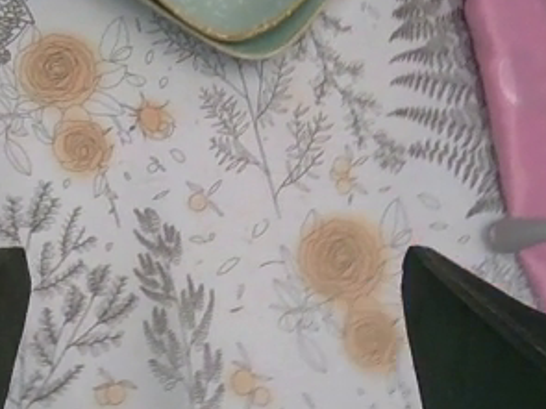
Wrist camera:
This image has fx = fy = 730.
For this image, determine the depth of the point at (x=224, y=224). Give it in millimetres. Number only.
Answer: 361
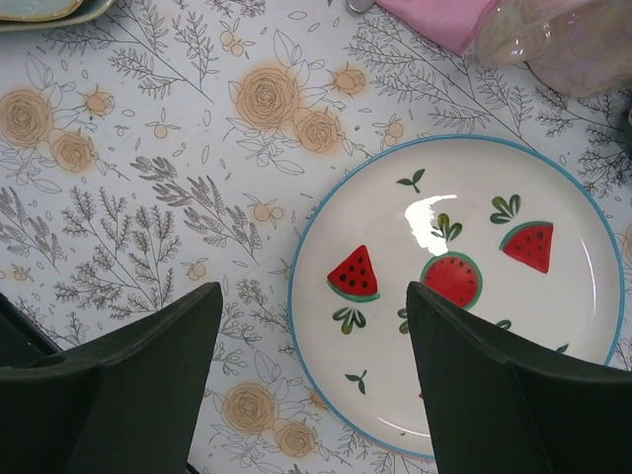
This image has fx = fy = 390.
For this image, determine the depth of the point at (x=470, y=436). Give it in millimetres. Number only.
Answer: 87
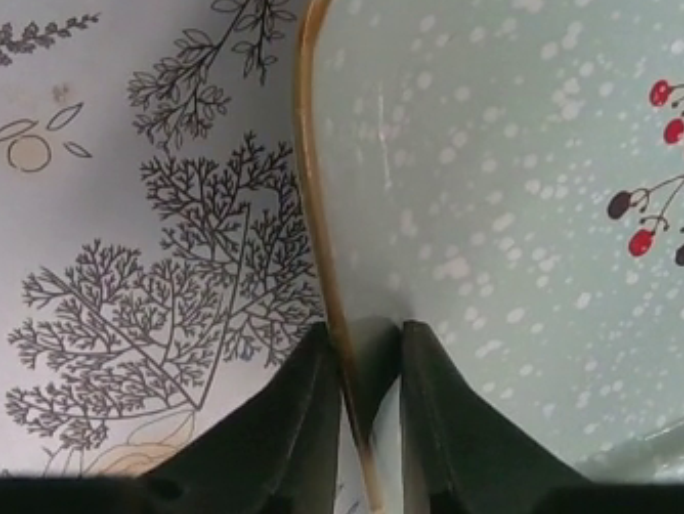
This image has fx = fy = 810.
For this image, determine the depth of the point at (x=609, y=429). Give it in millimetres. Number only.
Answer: 191
